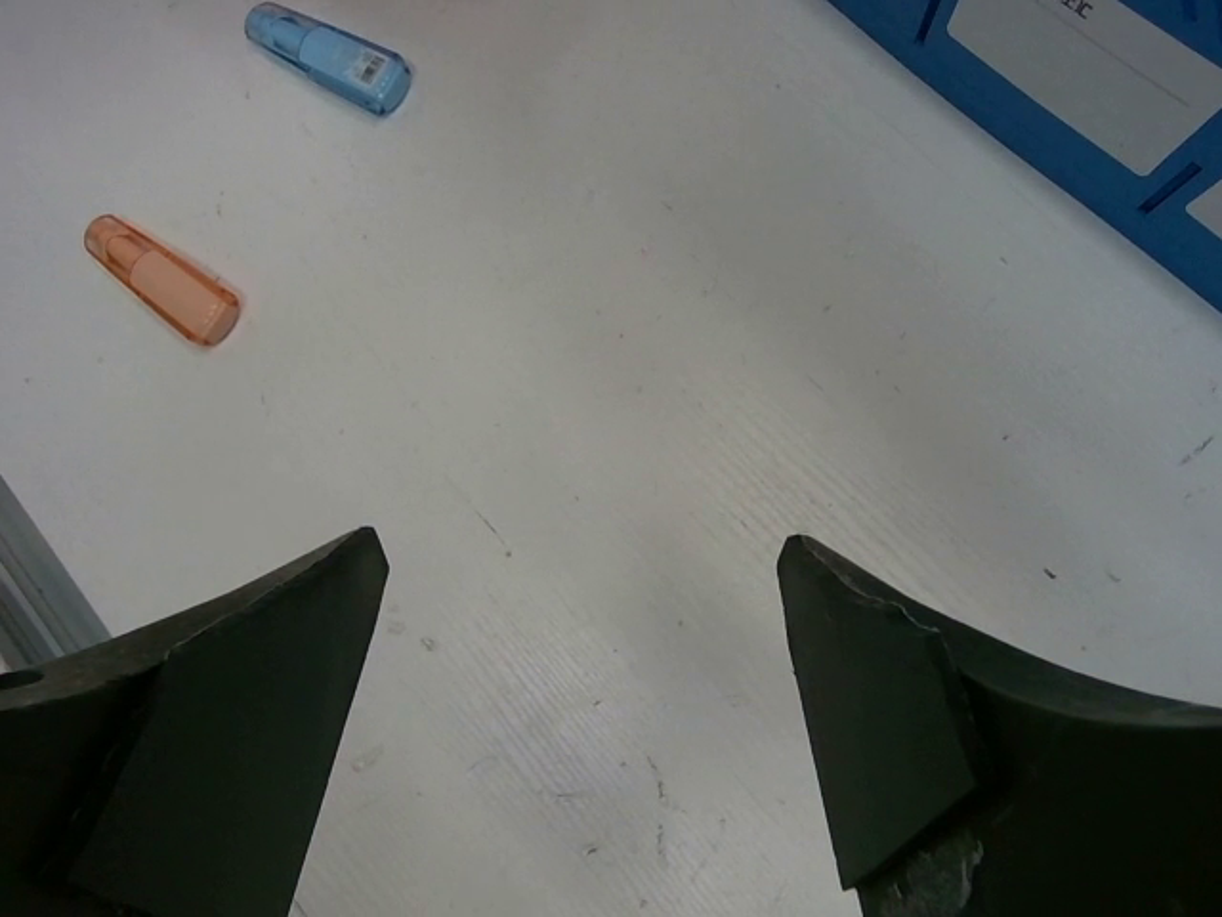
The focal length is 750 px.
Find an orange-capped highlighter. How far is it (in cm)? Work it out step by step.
Position in the image: (193, 300)
Endpoints: (142, 298), (178, 256)
Size in pixels = √((178 - 142)² + (298 - 256)²) = 55 px
True size ≈ 2.4 cm
Depth = focal length × true size / size in pixels = 750 × 2.4 / 55 = 32.7 cm
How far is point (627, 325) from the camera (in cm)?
30.3
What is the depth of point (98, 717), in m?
0.068
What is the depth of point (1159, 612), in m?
0.261
